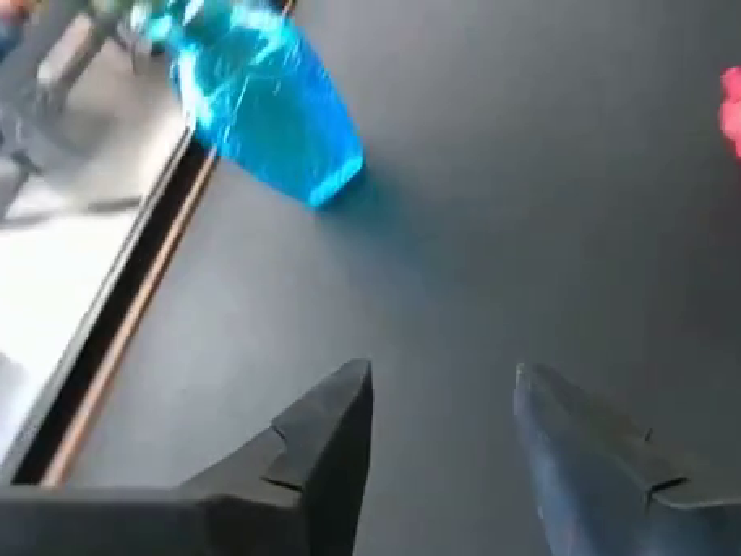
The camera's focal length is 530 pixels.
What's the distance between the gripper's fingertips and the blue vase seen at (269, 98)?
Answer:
20.4 cm
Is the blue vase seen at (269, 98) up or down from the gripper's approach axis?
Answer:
up
